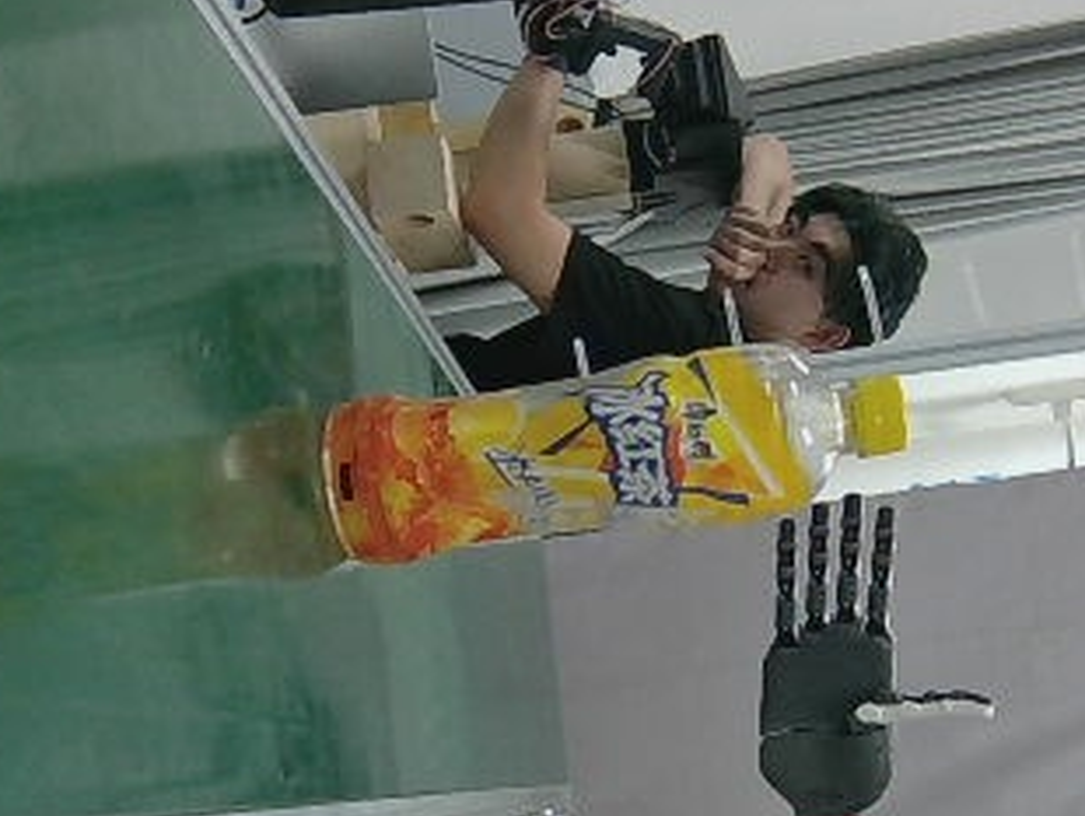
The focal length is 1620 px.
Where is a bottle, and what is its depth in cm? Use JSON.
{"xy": [722, 432], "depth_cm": 60.1}
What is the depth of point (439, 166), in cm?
191.2
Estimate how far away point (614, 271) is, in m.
1.930
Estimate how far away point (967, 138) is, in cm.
284.5
